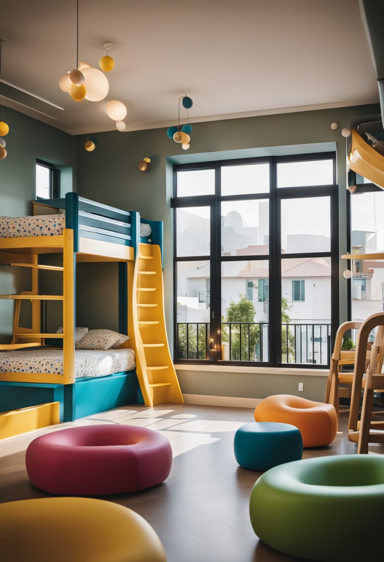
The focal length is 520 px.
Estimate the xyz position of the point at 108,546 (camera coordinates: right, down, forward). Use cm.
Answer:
(-30, 94, 184)

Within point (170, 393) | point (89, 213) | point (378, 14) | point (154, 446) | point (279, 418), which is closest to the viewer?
point (378, 14)

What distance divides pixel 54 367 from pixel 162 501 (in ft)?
7.82

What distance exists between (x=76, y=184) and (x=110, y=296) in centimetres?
167

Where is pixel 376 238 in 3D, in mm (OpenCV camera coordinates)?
(2129, -493, 6039)

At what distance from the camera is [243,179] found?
22.4 ft

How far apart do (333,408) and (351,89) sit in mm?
3452

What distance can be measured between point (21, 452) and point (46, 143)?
407cm

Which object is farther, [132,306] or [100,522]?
[132,306]

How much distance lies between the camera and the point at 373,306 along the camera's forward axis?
19.9ft

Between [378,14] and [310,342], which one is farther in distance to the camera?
[310,342]

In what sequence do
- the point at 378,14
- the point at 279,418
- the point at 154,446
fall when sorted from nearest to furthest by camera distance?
the point at 378,14, the point at 154,446, the point at 279,418

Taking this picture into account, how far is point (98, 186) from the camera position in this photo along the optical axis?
23.6 feet

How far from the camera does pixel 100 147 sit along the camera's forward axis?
7180 millimetres

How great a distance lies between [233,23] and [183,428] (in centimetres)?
369

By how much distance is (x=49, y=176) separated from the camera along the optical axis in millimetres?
7094

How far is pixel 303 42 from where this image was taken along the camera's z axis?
467cm

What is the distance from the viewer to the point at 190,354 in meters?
6.89

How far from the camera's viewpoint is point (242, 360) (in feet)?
21.8

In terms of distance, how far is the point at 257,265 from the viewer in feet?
21.8

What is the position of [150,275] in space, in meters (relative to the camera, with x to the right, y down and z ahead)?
(-0.54, -0.08, 6.84)

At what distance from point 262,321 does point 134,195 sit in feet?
7.85

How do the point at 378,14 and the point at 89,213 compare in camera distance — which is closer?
the point at 378,14
